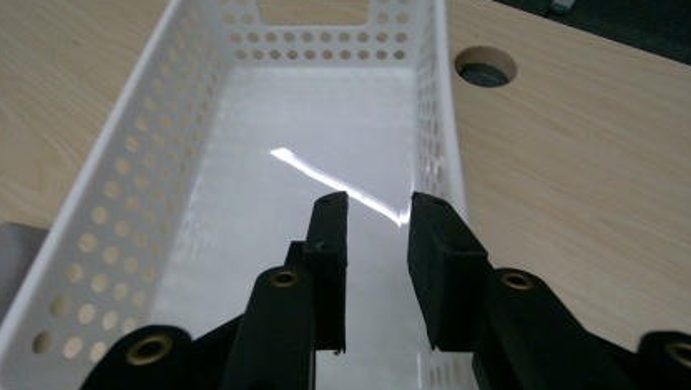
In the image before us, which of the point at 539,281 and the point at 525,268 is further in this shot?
the point at 525,268

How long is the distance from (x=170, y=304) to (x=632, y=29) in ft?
5.678

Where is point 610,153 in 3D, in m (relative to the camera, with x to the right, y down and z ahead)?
(0.181, -0.028, 0.245)

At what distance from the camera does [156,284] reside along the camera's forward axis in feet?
0.688

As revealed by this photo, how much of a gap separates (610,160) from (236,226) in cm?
25.2

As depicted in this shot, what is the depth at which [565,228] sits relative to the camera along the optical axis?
0.219 metres

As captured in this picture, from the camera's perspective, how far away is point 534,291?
66mm

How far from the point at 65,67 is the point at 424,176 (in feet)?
1.081

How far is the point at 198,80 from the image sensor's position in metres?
0.255

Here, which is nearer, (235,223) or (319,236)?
(319,236)

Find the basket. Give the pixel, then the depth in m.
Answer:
(198, 120), 0.255 m

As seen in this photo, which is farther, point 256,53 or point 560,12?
point 560,12

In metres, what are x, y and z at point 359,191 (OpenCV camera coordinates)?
(0.009, -0.002, 0.238)

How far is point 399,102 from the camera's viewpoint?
0.277 metres

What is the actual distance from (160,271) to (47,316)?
0.086m

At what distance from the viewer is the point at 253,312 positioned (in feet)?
0.198

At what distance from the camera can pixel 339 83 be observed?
290mm

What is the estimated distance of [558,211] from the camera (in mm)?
225
